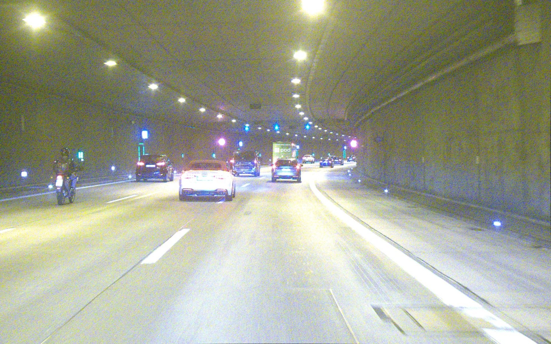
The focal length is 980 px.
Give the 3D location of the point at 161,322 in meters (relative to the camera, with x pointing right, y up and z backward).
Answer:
(-1.02, -1.40, -8.94)

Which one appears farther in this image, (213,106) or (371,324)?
(213,106)

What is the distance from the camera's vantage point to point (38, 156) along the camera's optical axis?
139 ft

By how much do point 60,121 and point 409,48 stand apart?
19.6 metres

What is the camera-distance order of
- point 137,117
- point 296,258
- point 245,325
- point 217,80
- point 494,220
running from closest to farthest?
point 245,325 → point 296,258 → point 494,220 → point 217,80 → point 137,117

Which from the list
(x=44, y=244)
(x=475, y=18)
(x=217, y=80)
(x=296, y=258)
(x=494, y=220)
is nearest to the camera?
(x=296, y=258)

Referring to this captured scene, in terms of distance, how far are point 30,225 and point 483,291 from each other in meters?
12.3

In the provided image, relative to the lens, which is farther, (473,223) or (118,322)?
(473,223)

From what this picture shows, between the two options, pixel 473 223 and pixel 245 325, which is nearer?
pixel 245 325

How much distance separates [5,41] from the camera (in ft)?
95.1

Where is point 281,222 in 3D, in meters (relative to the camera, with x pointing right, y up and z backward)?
(0.17, -1.23, -22.47)

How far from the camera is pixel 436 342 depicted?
8.11m

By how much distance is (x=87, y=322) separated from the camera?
351 inches

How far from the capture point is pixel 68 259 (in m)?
14.3

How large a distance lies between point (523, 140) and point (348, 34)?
27.3 ft

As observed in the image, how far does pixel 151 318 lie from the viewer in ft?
29.9

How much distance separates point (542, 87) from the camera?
20669mm

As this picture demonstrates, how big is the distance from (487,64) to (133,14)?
9.26m

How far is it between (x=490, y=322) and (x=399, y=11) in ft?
54.3

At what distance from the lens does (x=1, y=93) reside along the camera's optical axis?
37157 millimetres

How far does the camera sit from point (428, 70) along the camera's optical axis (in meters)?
32.8

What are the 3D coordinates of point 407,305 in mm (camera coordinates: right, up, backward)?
(1378, -1402, -10135)

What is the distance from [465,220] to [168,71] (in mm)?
19234
